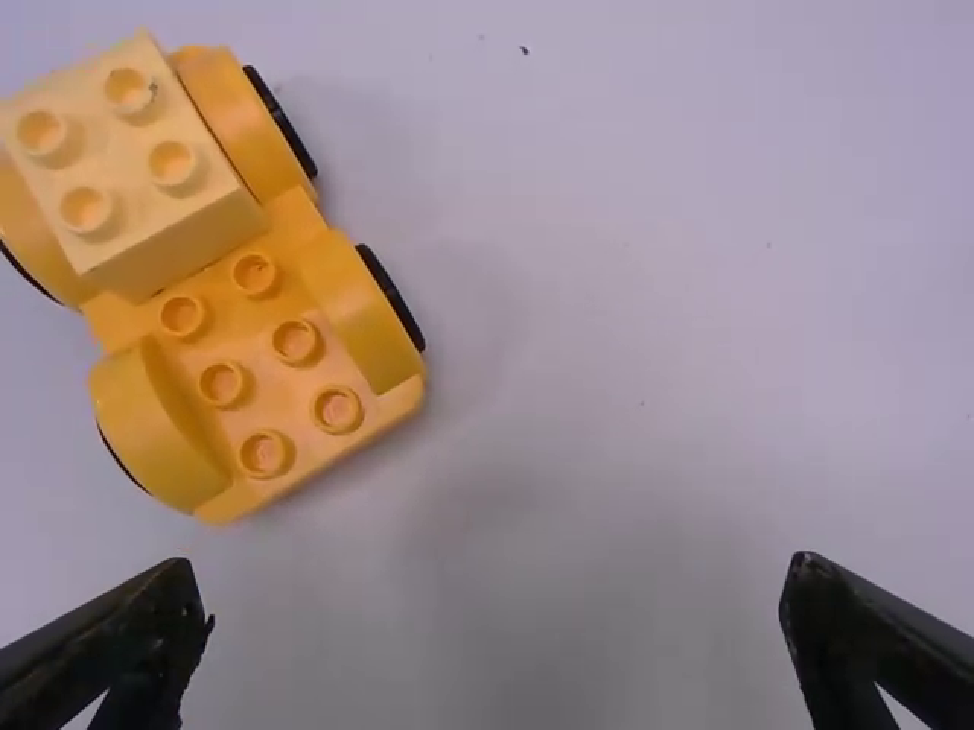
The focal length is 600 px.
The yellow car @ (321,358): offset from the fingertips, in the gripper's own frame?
1.3 in left, 1.0 in up, 1.4 in forward
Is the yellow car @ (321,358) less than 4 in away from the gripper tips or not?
yes
